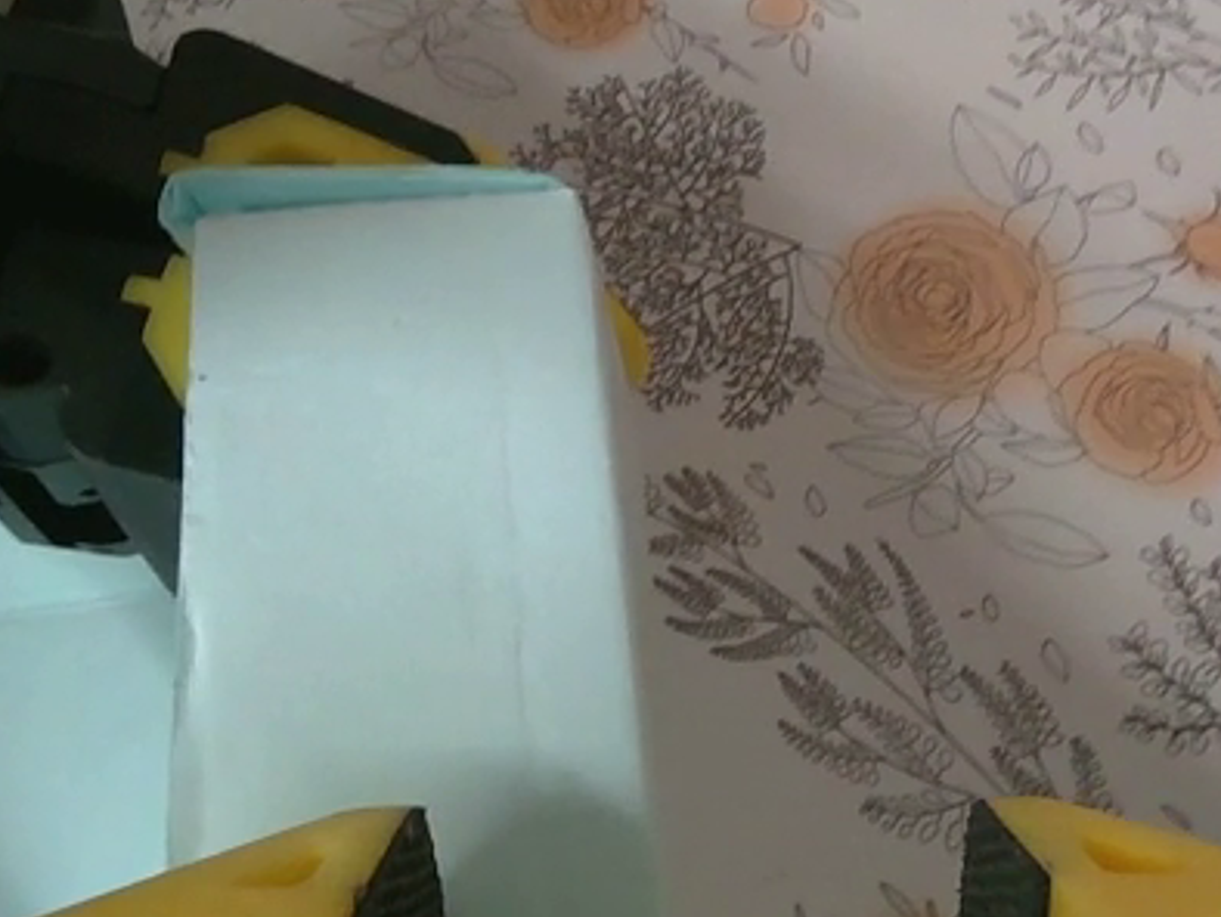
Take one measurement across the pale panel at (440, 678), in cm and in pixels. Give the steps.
Real span ~ 3.9 cm
Opposite edges: (178, 701), (635, 661)
Span in pixels = sqrt((635 - 178)**2 + (701 - 661)**2) = 459 px
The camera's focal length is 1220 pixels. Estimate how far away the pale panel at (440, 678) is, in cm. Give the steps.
Depth = focal length * real span / span in pixels = 1220 * 3.9 / 459 = 10.4 cm
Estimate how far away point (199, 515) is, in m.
0.110
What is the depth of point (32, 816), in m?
0.203
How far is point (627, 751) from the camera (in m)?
0.103
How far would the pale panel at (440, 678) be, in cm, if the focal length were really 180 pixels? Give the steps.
Depth = focal length * real span / span in pixels = 180 * 3.9 / 459 = 1.5 cm
